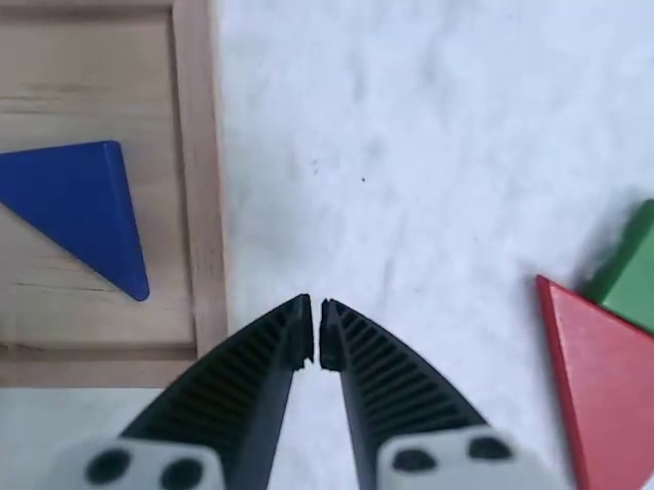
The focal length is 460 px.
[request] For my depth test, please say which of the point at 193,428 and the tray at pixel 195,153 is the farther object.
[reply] tray at pixel 195,153
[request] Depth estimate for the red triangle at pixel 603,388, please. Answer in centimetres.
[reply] 14.4
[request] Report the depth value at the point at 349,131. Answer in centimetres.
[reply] 13.8
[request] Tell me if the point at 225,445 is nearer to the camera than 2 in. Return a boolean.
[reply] False
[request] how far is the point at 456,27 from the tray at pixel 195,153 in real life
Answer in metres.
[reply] 0.083
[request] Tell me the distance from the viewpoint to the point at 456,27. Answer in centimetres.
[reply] 13.2
